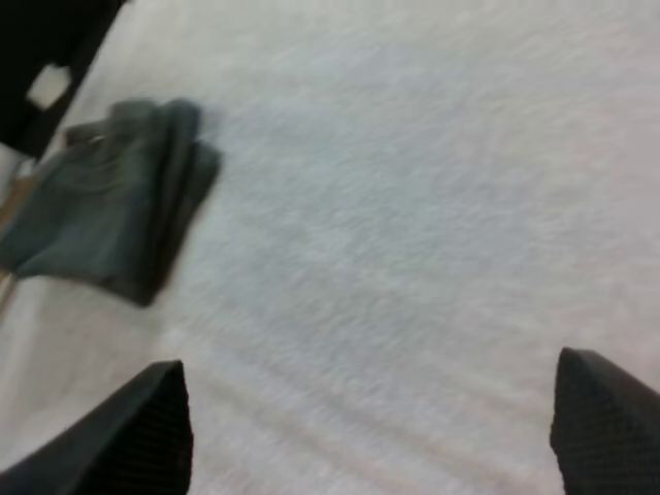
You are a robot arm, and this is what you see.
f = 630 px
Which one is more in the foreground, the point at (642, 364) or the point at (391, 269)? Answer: The point at (642, 364).
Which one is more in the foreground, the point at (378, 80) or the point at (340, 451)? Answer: The point at (340, 451).
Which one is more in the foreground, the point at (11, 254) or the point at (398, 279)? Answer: The point at (398, 279).
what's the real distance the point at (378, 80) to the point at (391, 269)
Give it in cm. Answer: 16.7 cm.
